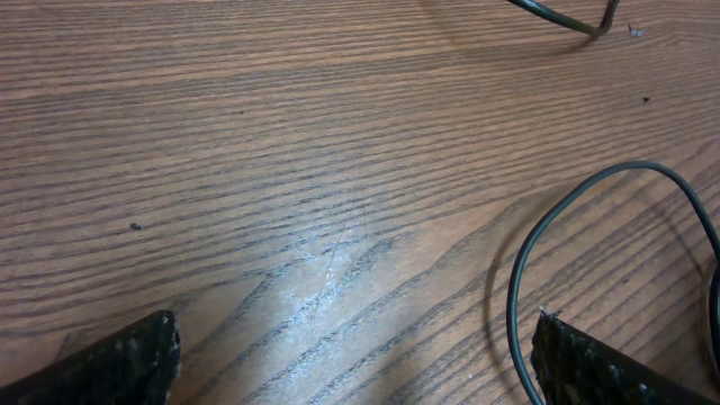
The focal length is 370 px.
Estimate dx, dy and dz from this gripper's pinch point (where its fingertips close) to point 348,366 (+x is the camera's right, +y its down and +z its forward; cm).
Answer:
(-0.4, 2.8, 4.3)

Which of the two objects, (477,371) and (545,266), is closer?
(477,371)

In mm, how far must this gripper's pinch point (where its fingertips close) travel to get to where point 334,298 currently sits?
51

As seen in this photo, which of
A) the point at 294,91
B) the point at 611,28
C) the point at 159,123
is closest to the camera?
the point at 159,123

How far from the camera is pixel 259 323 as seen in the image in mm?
135

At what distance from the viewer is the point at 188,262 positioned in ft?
0.443

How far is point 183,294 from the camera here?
0.430ft

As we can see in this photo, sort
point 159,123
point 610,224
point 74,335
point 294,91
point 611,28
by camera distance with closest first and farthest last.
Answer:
1. point 74,335
2. point 159,123
3. point 294,91
4. point 610,224
5. point 611,28

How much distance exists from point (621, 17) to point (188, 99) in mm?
311

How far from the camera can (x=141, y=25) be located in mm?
161

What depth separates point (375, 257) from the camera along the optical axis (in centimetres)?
15.6

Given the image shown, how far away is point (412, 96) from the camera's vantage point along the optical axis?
0.191m

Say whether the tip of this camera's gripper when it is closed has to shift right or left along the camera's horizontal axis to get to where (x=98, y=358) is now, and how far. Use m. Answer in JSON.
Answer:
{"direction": "left", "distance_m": 0.048}

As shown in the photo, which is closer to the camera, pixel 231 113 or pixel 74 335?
pixel 74 335

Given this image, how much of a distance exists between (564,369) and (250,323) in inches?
3.98

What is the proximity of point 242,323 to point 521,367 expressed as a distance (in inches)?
4.58

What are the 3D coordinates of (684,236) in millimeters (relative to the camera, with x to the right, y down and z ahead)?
(191, 20, 214)

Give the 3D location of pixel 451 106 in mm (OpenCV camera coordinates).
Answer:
(49, -52, 197)

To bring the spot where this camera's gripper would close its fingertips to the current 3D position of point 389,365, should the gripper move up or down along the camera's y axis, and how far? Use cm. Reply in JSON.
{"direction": "down", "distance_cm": 3.0}

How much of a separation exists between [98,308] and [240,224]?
54mm

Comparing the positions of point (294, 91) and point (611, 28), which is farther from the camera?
point (611, 28)

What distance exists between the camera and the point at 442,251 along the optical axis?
166 mm

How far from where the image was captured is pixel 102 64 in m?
0.151

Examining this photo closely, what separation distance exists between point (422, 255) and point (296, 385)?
0.239 ft

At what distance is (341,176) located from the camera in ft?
0.539

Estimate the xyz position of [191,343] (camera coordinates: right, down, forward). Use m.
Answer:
(-0.059, 0.049, 0.127)

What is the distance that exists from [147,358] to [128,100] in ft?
0.369
